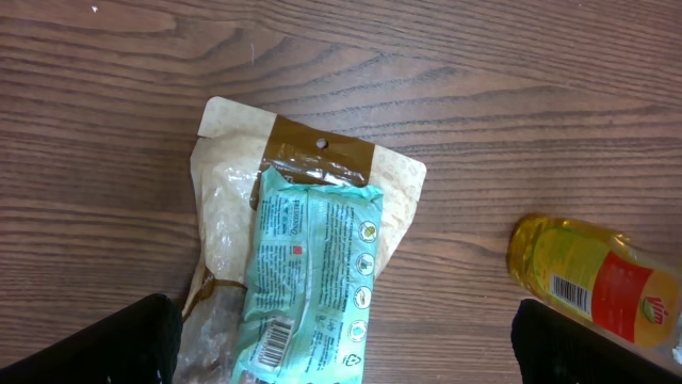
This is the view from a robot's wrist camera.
Determine the left-right offset of the bottle from the fingertips. Answer in cm.
Answer: 15.4 centimeters to the right
From the fingertips, how would one move along the gripper's axes to arrive at the tan snack bag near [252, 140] (cm)?
Answer: 5.5 centimeters to the left, then 0.7 centimeters up, then 13.5 centimeters forward
Relative to the hand, does the teal pouch fall on the left or right?
Answer: left
how far do the fingers have to go forward to get to the bottle
Answer in cm.
Answer: 8.5 centimeters
The teal pouch: how far in front of the fingers, along the direction the hand points (cm)?
Answer: 9.1 centimeters
